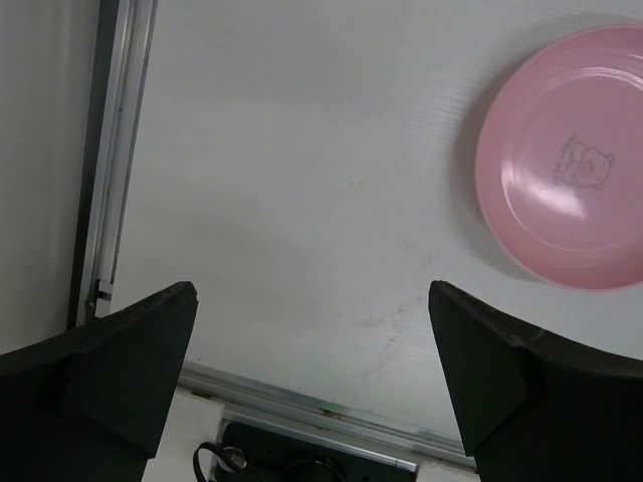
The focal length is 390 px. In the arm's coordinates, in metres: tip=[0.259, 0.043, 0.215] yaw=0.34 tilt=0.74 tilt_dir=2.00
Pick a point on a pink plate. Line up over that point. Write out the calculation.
Pink plate: at (559, 160)
Going straight down, the gripper lands at: (338, 230)
Offset right in the image ~ 0.179 m
Offset up in the image ~ 0.060 m
Image right, in the arm's axes = (cos(yaw), sin(yaw)) = (cos(0.34), sin(0.34)) = (0.943, 0.333)
Image up, in the arm's axes = (-sin(yaw), cos(yaw)) = (-0.333, 0.943)
Move = offset right * image right + offset up * image up = 0.179 * (0.943, 0.333) + 0.060 * (-0.333, 0.943) = (0.149, 0.116) m
Goal = tip + move = (0.259, 0.043) + (0.149, 0.116) = (0.408, 0.159) m
Distance to move = sqrt(0.149**2 + 0.116**2) = 0.189 m
Lined up to begin with (within 0.02 m)? 0.189 >= 0.02, so no
